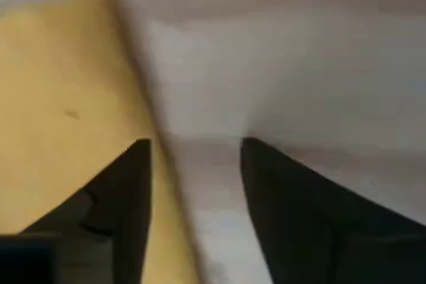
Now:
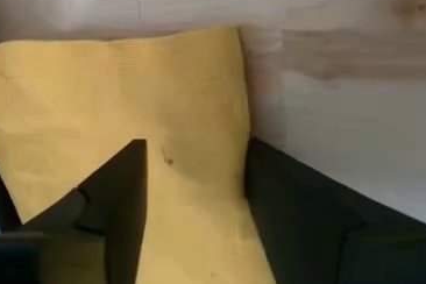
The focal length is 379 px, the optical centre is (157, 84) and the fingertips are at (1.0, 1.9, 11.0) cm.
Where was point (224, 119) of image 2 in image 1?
[119, 79]
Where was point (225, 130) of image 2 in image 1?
[122, 88]
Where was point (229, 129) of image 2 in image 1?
[126, 86]
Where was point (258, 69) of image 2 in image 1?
[128, 24]
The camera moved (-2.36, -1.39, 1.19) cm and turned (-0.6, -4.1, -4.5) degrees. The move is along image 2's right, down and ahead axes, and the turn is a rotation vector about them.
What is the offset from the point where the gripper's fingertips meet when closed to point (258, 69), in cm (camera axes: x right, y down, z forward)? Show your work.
Same point in image 1: (128, 24)
Lens distortion: small
Without the rotation = (128, 24) rotated by (0.6, 4.1, 4.5) degrees = (160, 19)
Shift in x = 160 - 258 = -98 px
Pixels from centre = 160 - 157 = 3 px
Depth = (focal length · move right - pixels from centre · move ahead) / shift = (379 · (-2.36) - 3 · 1.19) / (-98) = (-894.44 - 3.57) / (-98) = -898.01 / (-98) = 9.2 cm
Right of the camera = (x - centre x) · depth / focal length = (258 - 157) · 9.2 / 379 = 2.5 cm
Down from the camera = (y - centre y) · depth / focal length = (69 - 84) · 9.2 / 379 = -0.4 cm
Offset = (right, down, depth) - fingertips = (2.5, -0.4, 9.2) - (1.0, 1.9, 11.0) = (1.5, -2.3, -1.8) cm
If I closed now, would that point be between the fingertips? no
